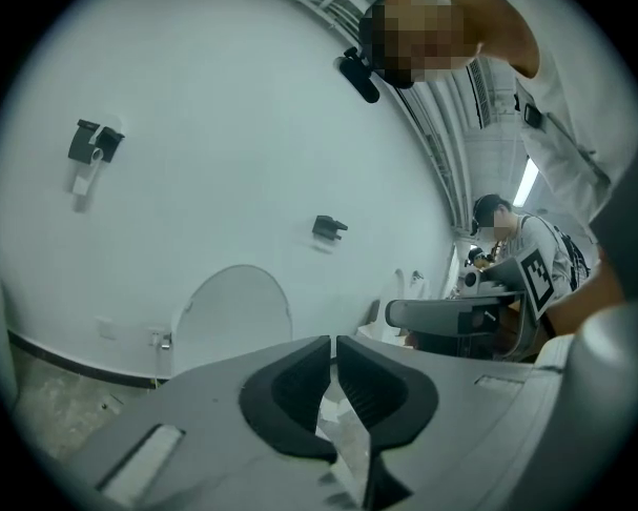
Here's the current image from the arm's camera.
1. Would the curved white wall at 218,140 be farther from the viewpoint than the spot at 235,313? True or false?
true
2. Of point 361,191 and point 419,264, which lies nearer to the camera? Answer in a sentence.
Looking at point 361,191 and point 419,264, what sits nearer the lens is point 361,191.
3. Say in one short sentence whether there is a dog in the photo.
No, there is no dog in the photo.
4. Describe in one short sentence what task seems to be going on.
People wearing head-mounted gear seem to be using hand-held grippers, though the exact task isn't clear.
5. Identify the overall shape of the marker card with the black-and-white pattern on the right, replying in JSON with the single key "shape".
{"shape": "square"}
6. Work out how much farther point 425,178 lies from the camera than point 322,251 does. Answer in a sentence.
Taking point 322,251 as the reference, point 425,178 is farther away by 74.8 centimeters.
